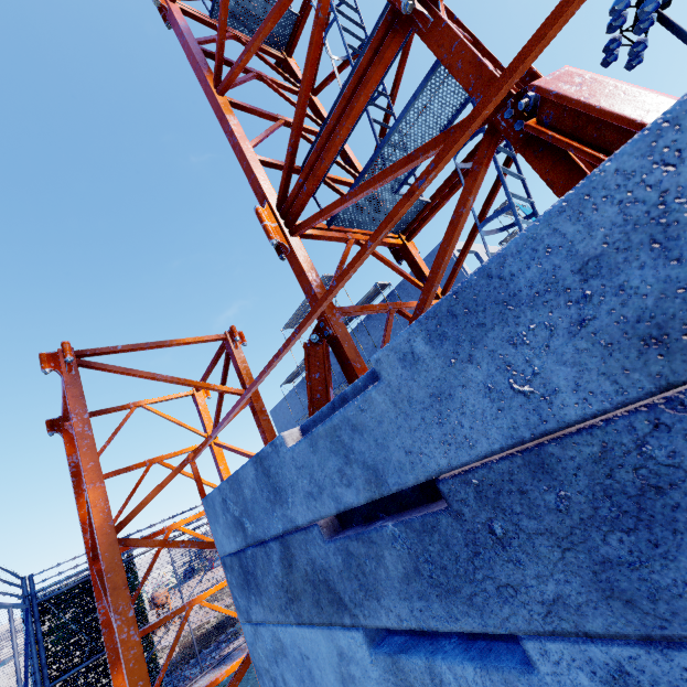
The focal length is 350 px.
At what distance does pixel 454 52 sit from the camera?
2.42 metres

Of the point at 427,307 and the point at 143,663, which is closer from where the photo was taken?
the point at 427,307

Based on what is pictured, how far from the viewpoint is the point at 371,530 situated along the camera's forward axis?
5.07 feet

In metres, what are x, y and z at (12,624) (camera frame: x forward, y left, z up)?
(3.81, 3.62, -3.08)

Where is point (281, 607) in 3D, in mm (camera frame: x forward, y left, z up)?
(2262, 400, -1702)

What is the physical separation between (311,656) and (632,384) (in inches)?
90.9

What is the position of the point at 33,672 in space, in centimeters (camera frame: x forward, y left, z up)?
(493, 439, -465)

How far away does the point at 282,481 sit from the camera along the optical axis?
2.05 m

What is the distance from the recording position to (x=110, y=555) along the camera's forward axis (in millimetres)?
3841

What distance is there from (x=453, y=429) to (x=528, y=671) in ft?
2.50

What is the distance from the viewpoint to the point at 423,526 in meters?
1.32

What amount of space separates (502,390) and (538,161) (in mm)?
1788

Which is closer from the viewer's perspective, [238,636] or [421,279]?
[421,279]

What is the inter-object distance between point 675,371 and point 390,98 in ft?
20.4

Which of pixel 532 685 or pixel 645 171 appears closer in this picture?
pixel 645 171

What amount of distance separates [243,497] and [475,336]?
2112 mm

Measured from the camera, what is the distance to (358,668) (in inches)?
68.3

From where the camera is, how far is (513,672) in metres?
1.13

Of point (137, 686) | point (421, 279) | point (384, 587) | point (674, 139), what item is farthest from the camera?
point (421, 279)

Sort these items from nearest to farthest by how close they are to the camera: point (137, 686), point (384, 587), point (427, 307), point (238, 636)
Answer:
point (384, 587) < point (427, 307) < point (137, 686) < point (238, 636)

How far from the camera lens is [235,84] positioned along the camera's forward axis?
18.1 feet

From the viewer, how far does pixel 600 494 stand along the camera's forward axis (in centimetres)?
90

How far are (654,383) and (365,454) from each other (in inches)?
39.9
